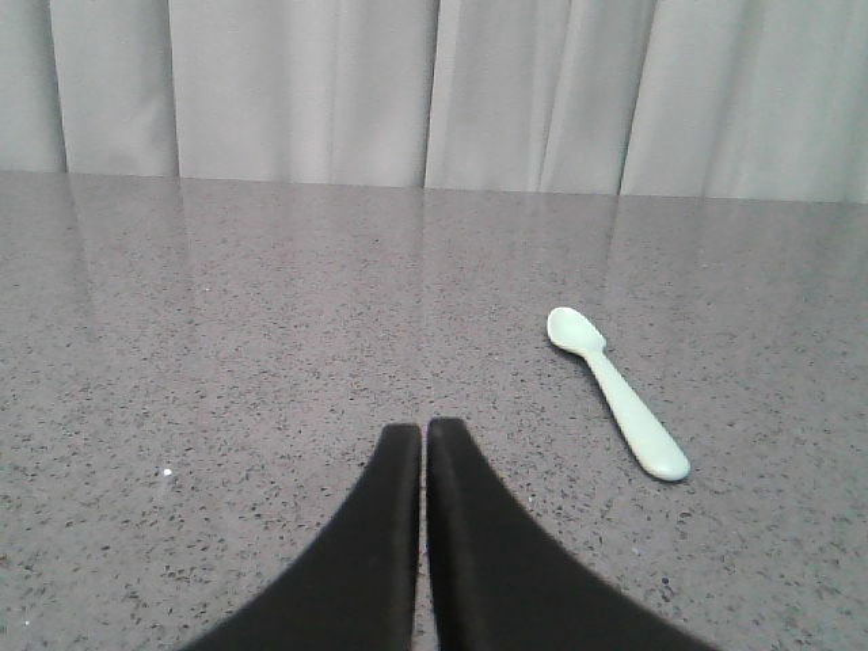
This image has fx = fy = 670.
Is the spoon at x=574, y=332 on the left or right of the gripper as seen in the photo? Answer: right
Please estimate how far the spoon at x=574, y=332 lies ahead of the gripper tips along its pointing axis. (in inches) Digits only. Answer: 10.6
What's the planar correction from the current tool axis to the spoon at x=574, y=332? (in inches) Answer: 3.9 right / 3.9 down
